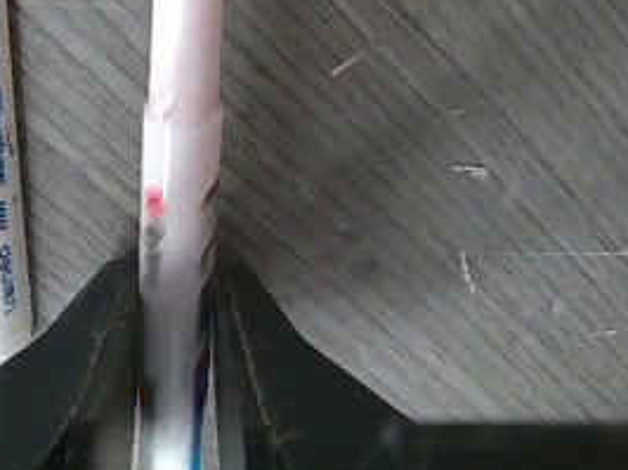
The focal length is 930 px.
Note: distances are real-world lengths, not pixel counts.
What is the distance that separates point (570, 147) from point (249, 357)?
0.064 meters

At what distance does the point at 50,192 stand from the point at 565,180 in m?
0.077

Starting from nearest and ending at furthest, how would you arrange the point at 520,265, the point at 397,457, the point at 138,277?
1. the point at 397,457
2. the point at 138,277
3. the point at 520,265

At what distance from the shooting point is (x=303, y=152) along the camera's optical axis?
138 millimetres

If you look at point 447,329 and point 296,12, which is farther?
point 447,329

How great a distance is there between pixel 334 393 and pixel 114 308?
38mm

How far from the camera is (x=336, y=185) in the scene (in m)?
0.141

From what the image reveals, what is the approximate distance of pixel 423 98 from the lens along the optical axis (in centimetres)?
13.4

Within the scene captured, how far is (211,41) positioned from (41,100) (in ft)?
0.125

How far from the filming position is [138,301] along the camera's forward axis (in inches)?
5.00

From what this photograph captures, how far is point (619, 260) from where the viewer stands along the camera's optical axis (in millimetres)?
151

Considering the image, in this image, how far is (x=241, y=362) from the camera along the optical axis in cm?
10.3

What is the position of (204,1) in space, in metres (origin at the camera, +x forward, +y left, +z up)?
(0.102, 0.012, 0.026)

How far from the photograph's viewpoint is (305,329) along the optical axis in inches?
6.15

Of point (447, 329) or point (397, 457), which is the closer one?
point (397, 457)

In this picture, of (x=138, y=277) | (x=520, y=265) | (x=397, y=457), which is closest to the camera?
(x=397, y=457)

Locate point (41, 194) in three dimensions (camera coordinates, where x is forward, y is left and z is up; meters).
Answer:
(0.140, 0.042, 0.006)

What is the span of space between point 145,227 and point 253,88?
27mm

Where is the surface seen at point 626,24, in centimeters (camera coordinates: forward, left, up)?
(13.0, -4.2, 2.8)

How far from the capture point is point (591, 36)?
0.130 m

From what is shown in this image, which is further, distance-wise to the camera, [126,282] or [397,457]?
[126,282]

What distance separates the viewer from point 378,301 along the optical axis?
0.154 meters

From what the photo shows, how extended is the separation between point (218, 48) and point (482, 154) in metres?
0.049
